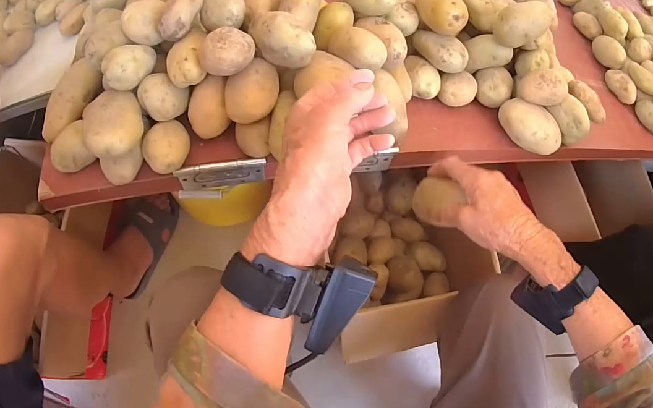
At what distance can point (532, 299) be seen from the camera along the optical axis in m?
0.325

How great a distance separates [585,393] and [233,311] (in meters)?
0.318

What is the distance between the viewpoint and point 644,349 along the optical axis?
22.3 cm

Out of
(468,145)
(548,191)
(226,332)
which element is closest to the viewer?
(226,332)

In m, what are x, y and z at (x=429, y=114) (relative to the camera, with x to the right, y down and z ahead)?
(0.129, -0.116, 0.468)

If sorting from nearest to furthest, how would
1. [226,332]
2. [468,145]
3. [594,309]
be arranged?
[226,332] < [594,309] < [468,145]

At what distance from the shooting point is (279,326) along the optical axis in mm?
242

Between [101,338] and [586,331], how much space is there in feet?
2.746

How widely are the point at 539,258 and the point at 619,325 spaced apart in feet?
0.326

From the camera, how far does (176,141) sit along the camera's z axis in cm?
36.5

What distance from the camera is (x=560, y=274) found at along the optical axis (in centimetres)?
28.1

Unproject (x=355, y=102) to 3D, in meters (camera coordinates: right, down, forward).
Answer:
(0.019, -0.074, 0.270)

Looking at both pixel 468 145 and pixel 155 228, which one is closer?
pixel 468 145

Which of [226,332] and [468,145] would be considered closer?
[226,332]

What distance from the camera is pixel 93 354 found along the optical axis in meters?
0.627

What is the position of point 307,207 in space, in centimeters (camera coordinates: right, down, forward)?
(-1.2, 0.2, 24.2)

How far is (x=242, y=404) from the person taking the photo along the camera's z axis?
8.66 inches

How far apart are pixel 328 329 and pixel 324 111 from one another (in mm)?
149

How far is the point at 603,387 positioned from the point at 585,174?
29.16 inches

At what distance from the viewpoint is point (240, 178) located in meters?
0.424

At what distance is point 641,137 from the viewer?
526 millimetres

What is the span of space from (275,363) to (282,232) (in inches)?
3.58
